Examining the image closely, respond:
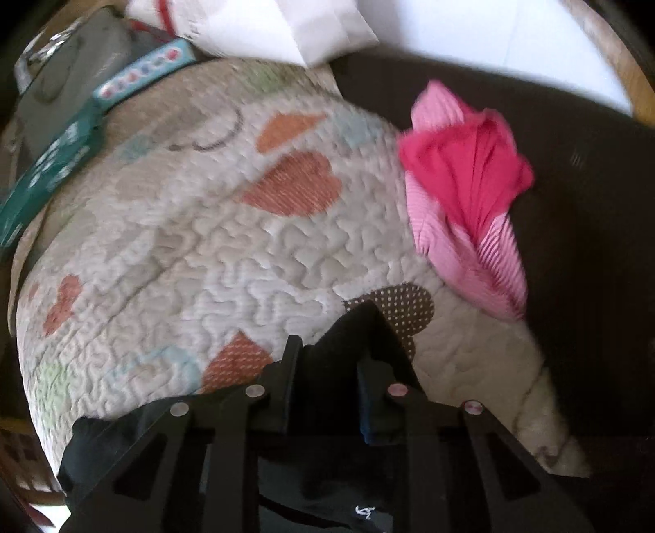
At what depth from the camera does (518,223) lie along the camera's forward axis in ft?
0.541

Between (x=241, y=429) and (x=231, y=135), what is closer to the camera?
(x=241, y=429)

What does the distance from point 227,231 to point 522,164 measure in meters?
0.291

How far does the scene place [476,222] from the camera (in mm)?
194

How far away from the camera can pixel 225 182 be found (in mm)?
227

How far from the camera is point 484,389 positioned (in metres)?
0.158

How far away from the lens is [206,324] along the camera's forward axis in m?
0.189

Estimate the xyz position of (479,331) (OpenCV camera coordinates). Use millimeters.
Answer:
(129, 47, 181)

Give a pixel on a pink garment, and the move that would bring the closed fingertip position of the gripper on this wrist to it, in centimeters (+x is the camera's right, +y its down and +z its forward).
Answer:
(471, 197), offset (13.2, -10.6, 6.3)

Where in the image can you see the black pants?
(352, 340)

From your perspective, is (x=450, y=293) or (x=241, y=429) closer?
(x=241, y=429)

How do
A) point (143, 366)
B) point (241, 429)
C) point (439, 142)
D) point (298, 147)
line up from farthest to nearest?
point (298, 147) > point (439, 142) > point (143, 366) > point (241, 429)

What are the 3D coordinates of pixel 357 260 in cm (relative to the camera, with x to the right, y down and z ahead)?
(2.7, -1.2, 20.9)

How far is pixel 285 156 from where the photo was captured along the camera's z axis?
9.67 inches

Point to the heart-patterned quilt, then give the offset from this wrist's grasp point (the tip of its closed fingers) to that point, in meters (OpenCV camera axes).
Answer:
(246,263), offset (-0.069, -0.046, 0.079)

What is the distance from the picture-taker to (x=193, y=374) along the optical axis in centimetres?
17.1

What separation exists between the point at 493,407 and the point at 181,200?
0.349 metres

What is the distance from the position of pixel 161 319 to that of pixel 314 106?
1.118 ft

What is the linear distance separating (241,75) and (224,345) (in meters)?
0.435

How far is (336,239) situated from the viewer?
21.7 centimetres
